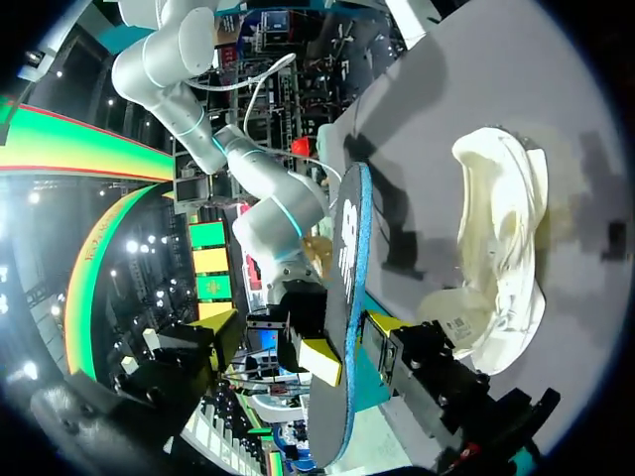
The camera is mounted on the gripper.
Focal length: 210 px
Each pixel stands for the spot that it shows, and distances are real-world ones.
### Distance between the spot at (213, 261) and the spot at (476, 180) please
about 7512 millimetres

### Distance between the spot at (321, 83) and the spot at (377, 81) please
about 2605 millimetres

### Distance between the spot at (478, 328) and the spot at (426, 279) please
about 234 millimetres

